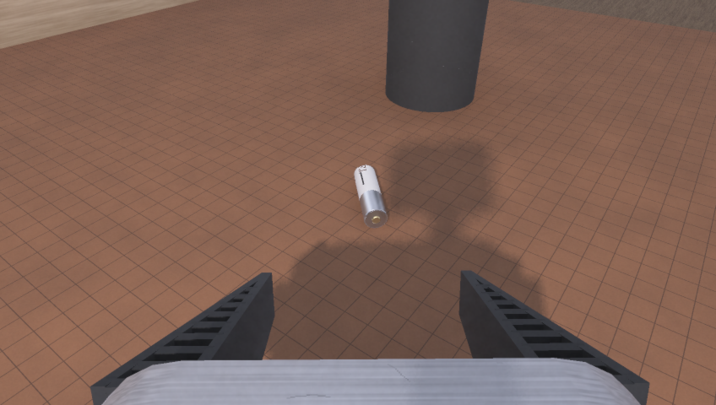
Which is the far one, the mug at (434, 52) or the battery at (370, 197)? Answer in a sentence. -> The mug sits farther back.
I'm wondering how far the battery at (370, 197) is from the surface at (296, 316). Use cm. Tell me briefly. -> Best guess: 9.0 centimetres.
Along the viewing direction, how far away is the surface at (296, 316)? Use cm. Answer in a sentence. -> It's roughly 23.1 centimetres from the lens.
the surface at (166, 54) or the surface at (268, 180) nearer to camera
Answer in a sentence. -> It's the surface at (268, 180).
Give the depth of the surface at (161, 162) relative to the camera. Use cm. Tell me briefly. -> Around 34.7 centimetres.
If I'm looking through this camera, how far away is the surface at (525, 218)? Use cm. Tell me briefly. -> 29.4 centimetres.
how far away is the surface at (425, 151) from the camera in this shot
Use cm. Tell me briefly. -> 36.1 centimetres, roughly.
